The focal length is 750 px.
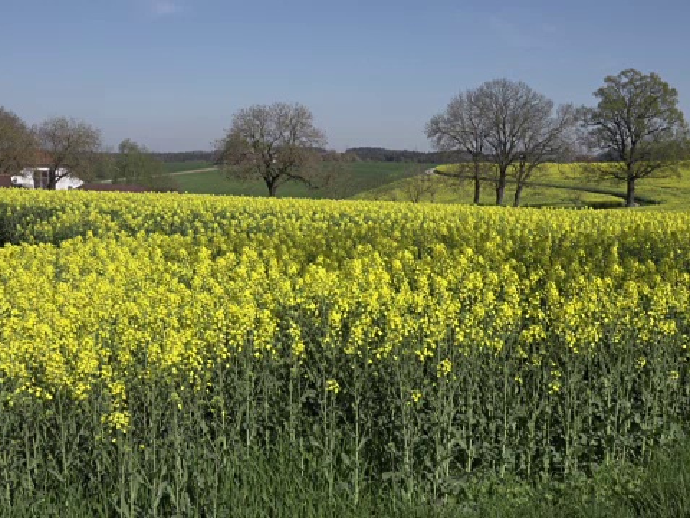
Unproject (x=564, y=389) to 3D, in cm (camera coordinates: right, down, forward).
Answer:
(191, 113, 641)

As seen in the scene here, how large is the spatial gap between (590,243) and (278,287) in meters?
6.82

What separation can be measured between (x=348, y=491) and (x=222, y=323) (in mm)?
1765

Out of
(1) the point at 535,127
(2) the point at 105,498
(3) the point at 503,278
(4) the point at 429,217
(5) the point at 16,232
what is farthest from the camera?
(1) the point at 535,127

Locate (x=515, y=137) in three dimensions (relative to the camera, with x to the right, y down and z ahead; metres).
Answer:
(14.59, -10.40, 63.34)

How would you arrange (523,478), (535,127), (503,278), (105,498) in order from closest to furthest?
1. (105,498)
2. (523,478)
3. (503,278)
4. (535,127)

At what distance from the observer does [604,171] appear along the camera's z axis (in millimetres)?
62415

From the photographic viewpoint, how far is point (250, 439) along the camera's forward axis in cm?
609

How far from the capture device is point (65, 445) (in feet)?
18.7

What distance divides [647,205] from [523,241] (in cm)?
4885

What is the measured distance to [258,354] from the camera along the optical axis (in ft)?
20.4

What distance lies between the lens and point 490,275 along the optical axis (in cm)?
848

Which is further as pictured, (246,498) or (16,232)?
(16,232)

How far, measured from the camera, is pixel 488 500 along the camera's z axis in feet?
19.0

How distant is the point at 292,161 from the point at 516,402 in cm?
6305

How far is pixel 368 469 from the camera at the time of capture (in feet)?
20.3

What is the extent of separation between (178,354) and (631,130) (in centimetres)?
6304

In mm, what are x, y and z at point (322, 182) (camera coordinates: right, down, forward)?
(-2120, -7389, 71936)

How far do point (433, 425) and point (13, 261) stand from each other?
815 centimetres

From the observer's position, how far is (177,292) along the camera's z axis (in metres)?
7.93

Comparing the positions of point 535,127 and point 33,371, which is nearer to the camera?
point 33,371

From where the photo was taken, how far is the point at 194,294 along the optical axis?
7633 mm
